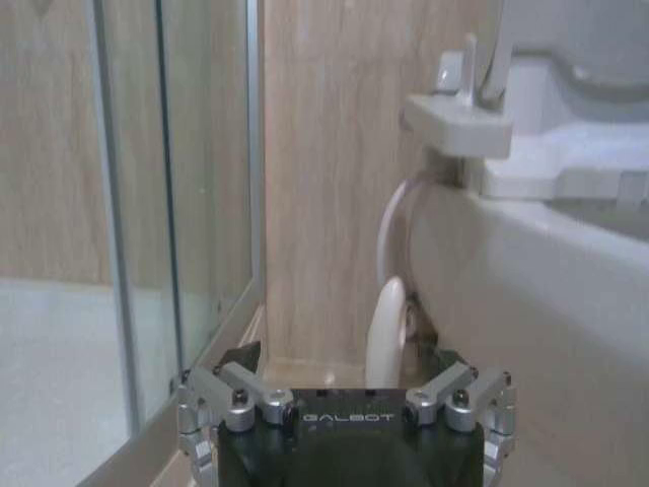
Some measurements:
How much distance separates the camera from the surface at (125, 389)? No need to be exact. about 40 cm
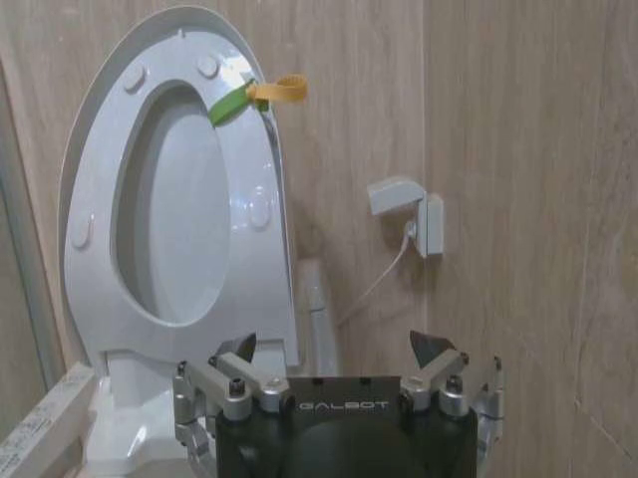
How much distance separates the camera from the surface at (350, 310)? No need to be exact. about 88 cm
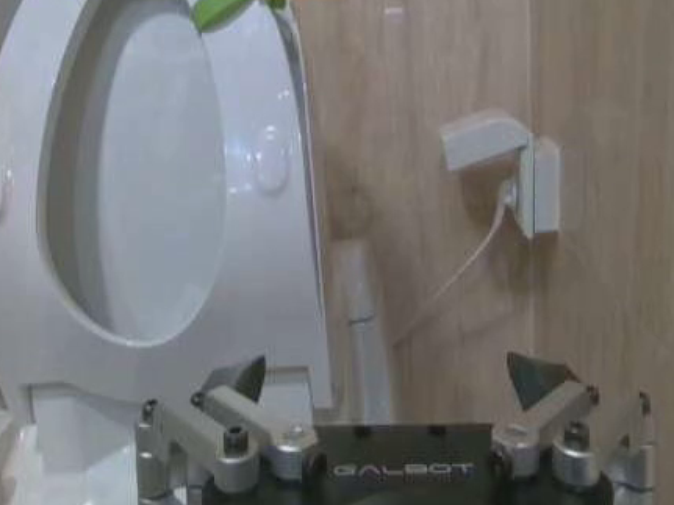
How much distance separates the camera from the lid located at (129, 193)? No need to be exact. about 59 cm
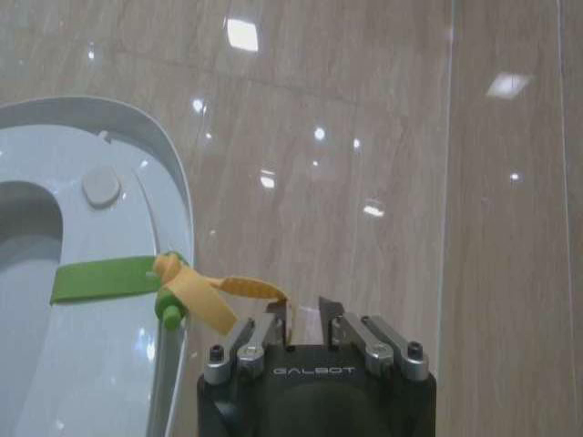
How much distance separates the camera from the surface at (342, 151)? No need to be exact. about 59 cm
